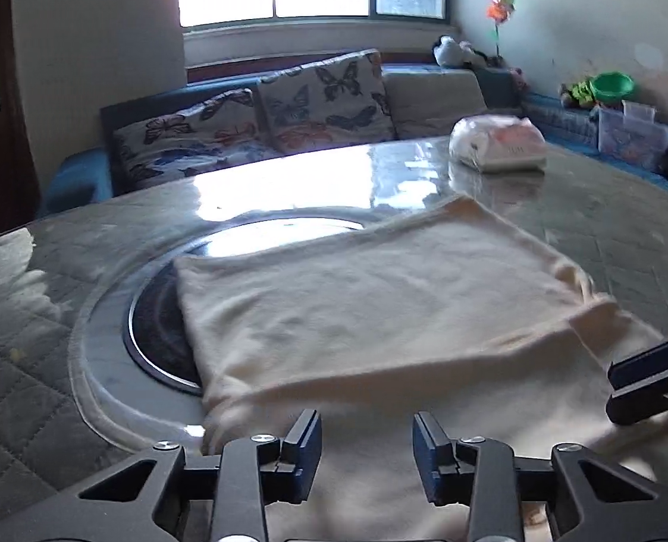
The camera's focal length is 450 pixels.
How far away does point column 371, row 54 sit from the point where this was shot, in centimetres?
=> 198 cm
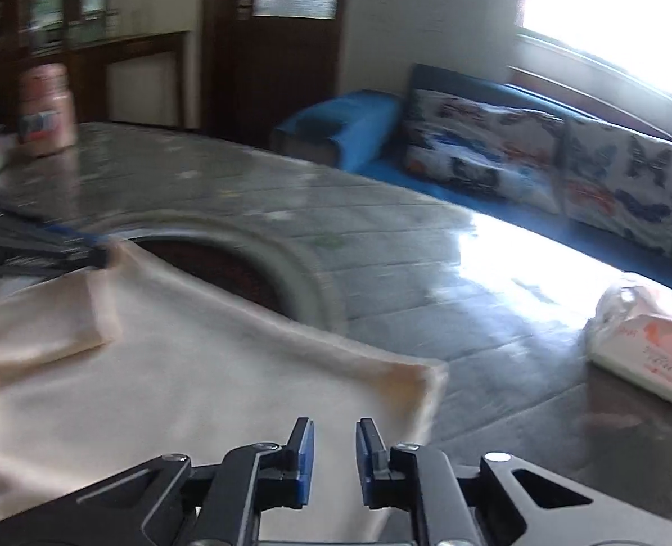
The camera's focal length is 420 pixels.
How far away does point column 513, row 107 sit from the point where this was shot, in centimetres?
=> 154 cm
